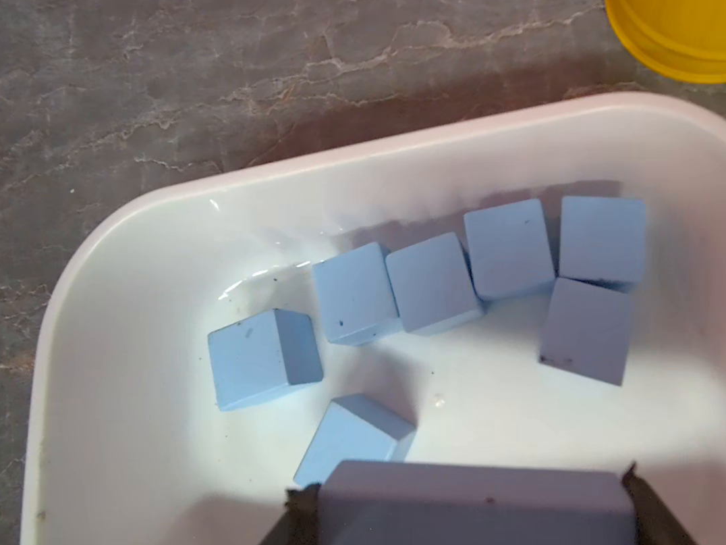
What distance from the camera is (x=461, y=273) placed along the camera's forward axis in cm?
16.6

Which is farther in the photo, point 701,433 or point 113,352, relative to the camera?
point 113,352

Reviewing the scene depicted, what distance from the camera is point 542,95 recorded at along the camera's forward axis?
19.9cm

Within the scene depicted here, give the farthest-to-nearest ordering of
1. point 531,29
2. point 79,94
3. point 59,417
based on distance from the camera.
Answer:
1. point 79,94
2. point 531,29
3. point 59,417

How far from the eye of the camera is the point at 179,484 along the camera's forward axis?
21.6 centimetres

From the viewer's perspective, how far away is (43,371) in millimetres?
180

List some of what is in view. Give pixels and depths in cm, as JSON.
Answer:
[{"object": "tub", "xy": [105, 349], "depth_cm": 19.7}]

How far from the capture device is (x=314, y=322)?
21.6 centimetres

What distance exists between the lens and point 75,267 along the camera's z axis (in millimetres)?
183

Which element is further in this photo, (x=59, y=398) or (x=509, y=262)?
(x=59, y=398)

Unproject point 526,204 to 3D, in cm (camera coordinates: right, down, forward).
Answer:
(6.2, -2.4, 16.1)

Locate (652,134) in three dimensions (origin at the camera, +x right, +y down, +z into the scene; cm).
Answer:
(9.1, -4.1, 12.6)

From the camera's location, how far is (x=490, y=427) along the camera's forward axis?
0.180m

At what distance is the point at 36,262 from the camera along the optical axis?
0.283m

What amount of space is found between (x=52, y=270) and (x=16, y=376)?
5.1cm

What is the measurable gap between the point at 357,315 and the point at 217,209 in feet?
0.201

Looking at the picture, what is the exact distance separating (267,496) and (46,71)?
10.30 inches

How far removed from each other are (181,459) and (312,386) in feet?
0.202
